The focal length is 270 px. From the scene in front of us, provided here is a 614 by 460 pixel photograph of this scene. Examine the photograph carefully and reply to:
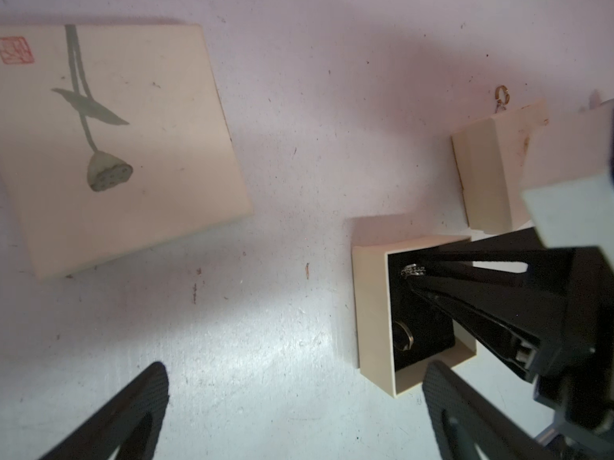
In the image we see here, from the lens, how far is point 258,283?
155 millimetres

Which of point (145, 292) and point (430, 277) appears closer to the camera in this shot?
point (145, 292)

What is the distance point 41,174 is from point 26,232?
0.068 feet

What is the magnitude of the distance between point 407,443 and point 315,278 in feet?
0.50

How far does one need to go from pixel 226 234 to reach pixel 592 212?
0.14 meters

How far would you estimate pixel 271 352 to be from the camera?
15.9 cm

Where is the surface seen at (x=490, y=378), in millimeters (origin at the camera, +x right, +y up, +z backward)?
(177, -135, -266)

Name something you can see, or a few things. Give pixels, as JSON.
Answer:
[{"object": "sparkly ring", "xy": [411, 269]}]

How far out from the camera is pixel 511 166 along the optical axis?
0.703 feet

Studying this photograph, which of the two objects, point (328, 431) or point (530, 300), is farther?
point (328, 431)

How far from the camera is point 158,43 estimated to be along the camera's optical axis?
0.365 feet

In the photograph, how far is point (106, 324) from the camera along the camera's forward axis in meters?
0.12

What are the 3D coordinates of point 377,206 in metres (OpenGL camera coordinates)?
(0.051, 0.016, -0.197)

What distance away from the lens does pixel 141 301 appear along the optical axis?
4.98 inches

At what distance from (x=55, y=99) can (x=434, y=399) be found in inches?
6.69

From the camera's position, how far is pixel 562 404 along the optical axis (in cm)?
12.7

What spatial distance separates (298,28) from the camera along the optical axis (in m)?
0.17

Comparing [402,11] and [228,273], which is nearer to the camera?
[228,273]
